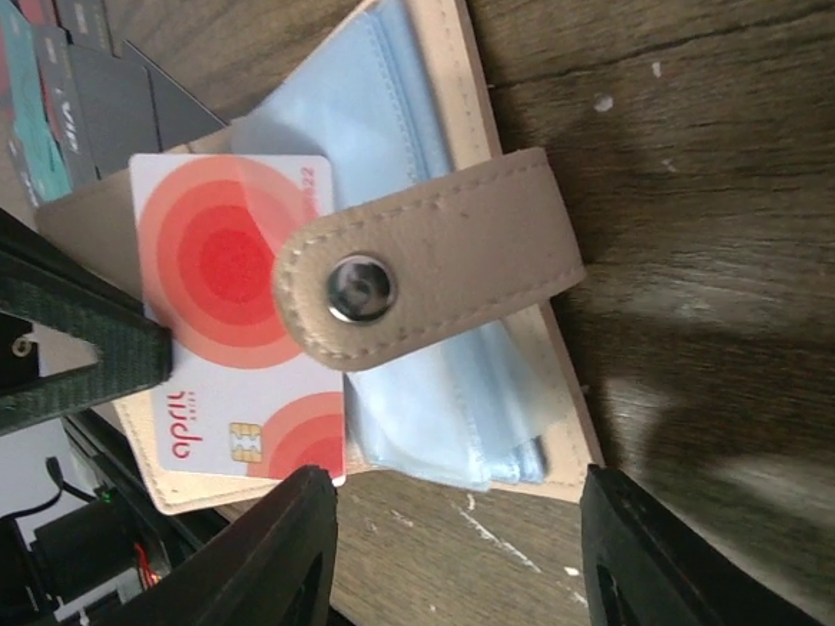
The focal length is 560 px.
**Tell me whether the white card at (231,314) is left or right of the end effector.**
Left

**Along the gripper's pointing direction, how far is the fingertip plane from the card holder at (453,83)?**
3.3 cm

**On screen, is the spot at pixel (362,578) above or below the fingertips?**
Below

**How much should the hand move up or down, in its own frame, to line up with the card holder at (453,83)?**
Up: 6.4 cm

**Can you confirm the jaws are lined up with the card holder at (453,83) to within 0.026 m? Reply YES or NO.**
NO

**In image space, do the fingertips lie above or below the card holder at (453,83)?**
Below

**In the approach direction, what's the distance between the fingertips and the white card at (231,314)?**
5.5 cm

